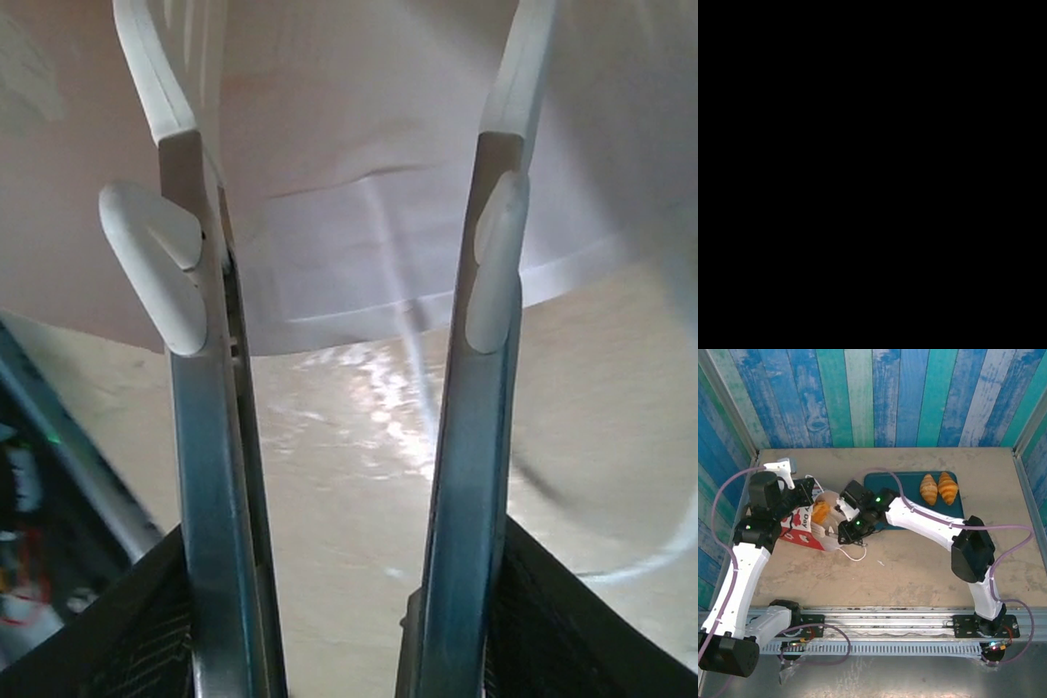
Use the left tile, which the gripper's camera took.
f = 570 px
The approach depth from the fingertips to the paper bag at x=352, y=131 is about 15.8 cm.
